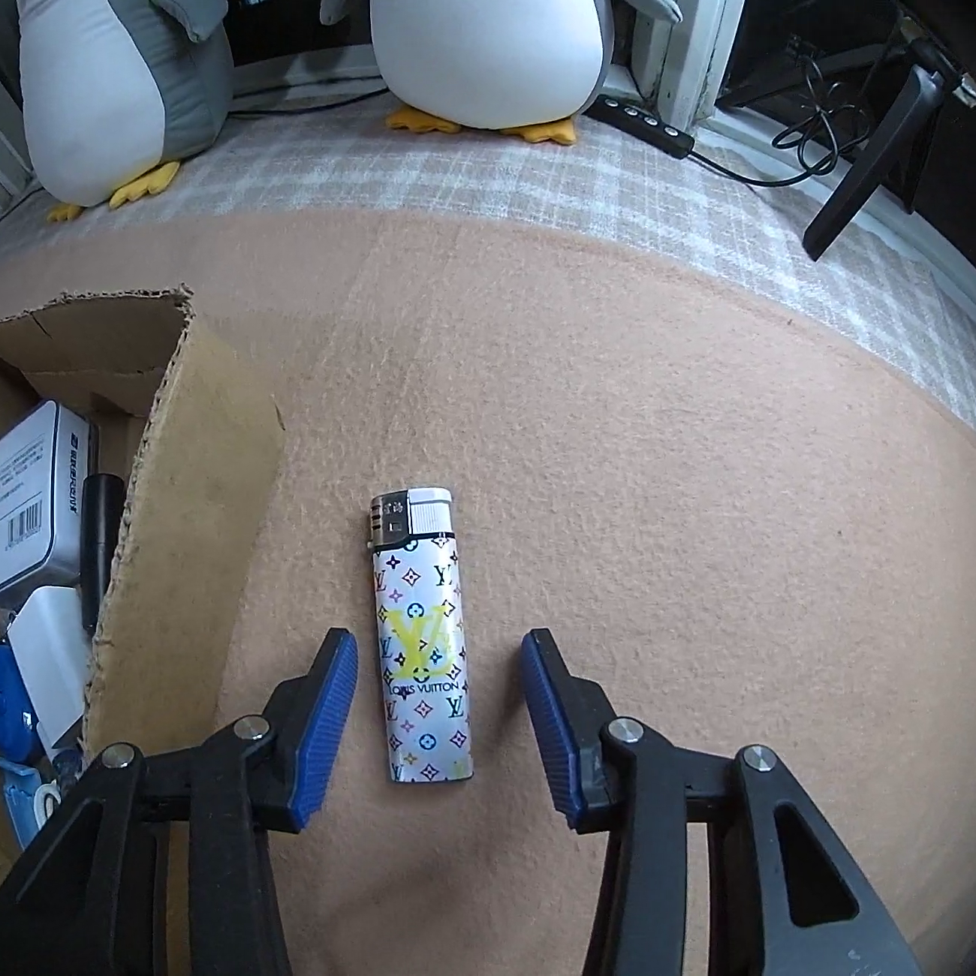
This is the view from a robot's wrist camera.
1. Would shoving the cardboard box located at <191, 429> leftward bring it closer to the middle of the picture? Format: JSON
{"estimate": "no"}
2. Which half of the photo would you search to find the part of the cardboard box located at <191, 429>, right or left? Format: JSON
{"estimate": "left"}
